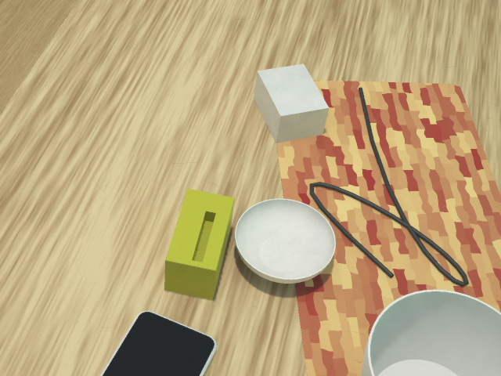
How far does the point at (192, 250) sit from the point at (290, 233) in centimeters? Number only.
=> 12
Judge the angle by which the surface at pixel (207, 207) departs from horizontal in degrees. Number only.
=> 0
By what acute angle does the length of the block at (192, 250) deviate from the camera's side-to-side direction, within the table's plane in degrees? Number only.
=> 80
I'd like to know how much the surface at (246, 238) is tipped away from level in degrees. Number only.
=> 35
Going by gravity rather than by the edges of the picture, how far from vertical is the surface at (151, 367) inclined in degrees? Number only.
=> 90
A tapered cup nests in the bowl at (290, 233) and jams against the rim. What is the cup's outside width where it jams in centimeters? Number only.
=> 9
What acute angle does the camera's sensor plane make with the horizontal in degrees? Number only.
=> 42
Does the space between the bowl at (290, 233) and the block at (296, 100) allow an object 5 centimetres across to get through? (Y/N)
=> Y.
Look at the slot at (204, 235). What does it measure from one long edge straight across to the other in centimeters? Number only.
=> 1
